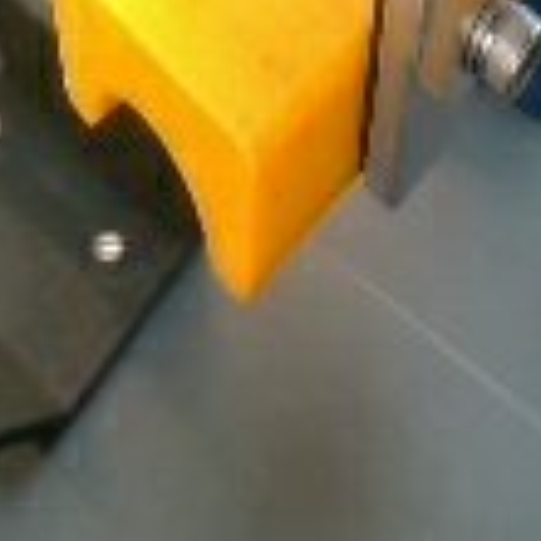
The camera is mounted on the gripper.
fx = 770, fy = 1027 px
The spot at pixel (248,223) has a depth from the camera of 11.6cm.
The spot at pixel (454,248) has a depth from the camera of 30.7cm.
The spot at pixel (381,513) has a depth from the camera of 26.6cm.
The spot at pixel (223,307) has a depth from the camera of 29.9cm.
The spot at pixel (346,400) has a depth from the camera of 28.3cm.
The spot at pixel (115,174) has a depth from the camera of 31.8cm.
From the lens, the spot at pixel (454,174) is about 32.2cm away.
